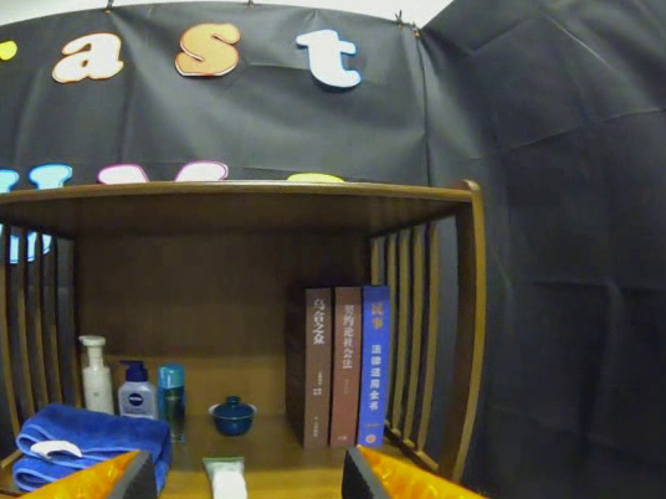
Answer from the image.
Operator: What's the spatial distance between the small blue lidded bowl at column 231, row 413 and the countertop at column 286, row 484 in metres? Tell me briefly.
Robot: They're about 0.180m apart.
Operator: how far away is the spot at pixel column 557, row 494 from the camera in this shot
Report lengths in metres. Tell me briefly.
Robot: Around 0.685m.
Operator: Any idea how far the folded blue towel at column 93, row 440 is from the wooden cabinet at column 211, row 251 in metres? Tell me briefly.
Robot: It's about 0.409m.
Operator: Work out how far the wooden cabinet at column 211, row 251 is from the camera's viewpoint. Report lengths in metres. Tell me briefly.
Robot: I'd say 0.679m.
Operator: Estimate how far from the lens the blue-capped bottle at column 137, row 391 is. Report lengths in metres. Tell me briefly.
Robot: Close to 0.517m.
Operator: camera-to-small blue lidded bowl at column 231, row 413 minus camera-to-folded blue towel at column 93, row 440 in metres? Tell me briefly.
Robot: About 0.187m further away.
